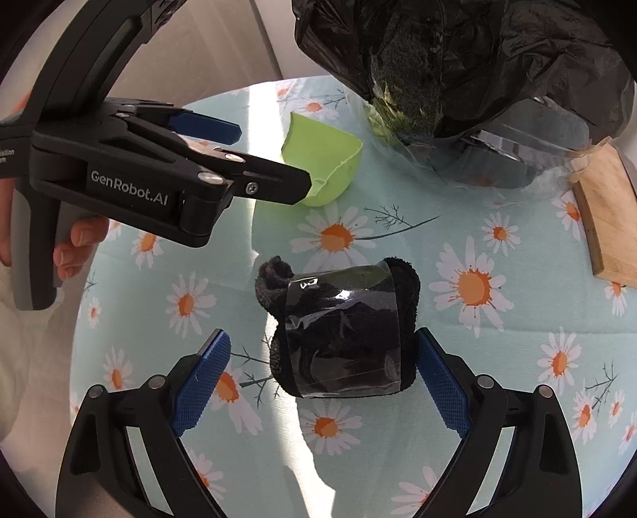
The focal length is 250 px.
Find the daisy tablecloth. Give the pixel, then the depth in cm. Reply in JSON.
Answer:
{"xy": [497, 358], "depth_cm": 12.1}

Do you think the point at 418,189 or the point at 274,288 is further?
the point at 418,189

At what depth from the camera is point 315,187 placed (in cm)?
15.6

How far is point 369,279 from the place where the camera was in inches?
4.14

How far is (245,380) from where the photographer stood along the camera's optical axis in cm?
15.0

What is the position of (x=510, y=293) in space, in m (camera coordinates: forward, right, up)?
(0.133, 0.136, -0.020)

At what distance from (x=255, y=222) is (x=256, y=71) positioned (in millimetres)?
1069

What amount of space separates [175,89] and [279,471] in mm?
842

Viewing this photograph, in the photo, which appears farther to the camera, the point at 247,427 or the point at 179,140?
the point at 247,427

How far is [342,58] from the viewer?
10.3 centimetres

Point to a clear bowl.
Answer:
(489,167)

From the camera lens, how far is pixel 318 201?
0.17 m

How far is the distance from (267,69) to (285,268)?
1275 millimetres

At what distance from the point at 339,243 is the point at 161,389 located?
0.14 m

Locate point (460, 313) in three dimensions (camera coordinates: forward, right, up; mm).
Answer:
(138, 93, -31)

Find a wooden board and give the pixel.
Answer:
(609, 222)

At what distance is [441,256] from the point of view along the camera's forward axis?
0.506 ft

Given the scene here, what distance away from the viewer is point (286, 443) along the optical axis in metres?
0.13

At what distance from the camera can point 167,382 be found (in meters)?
0.07

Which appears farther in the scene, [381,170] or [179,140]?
[381,170]
